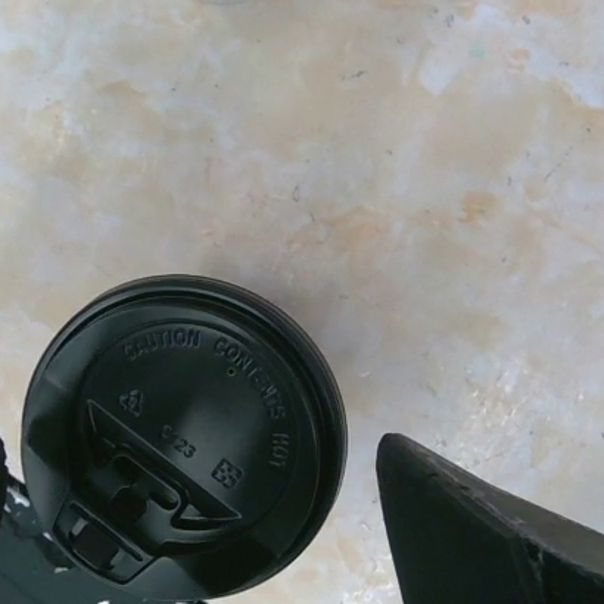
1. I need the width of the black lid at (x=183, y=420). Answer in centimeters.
8.8 centimeters
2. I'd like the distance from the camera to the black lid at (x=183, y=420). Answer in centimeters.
16.5 centimeters
